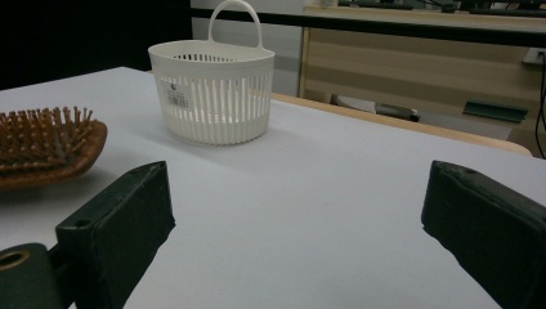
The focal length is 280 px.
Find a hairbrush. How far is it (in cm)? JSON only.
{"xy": [52, 138], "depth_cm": 24.0}
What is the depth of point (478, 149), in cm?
35.1
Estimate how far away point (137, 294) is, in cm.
17.0
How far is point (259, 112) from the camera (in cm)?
33.8
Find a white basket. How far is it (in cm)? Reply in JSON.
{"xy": [213, 74], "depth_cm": 28.9}
